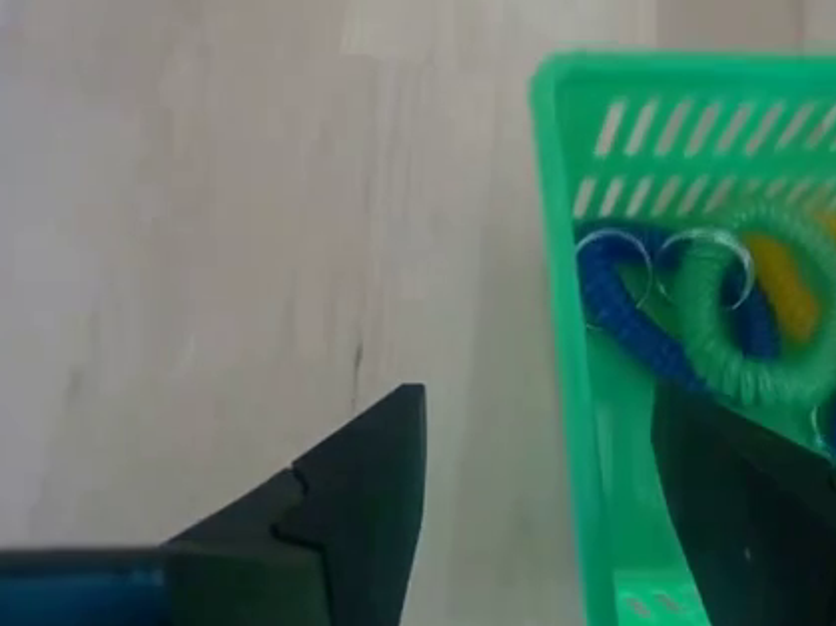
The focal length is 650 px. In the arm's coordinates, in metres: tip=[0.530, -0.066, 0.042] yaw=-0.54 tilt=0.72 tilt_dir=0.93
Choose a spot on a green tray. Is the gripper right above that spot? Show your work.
Green tray: pixel (675, 134)
Spot straight below the gripper: (513, 451)
Gap right in the picture ≈ 0.030 m
Gap up in the picture ≈ 0.061 m
Picture right, in the arm's axes = (cos(yaw), sin(yaw)) = (cos(-0.54), sin(-0.54)) = (0.858, -0.514)
Picture up, in the arm's axes = (-sin(yaw), cos(yaw)) = (0.514, 0.858)
Move = gap right × picture right + gap up × picture up = 0.030 × (0.858, -0.514) + 0.061 × (0.514, 0.858) = (0.057, 0.037) m
Target = tip + move = (0.530, -0.066) + (0.057, 0.037) = (0.587, -0.029) m
Distance to move = √(0.057² + 0.037²) = 0.068 m
Lined up (within 0.02 m)? 0.068 ≥ 0.02, so no
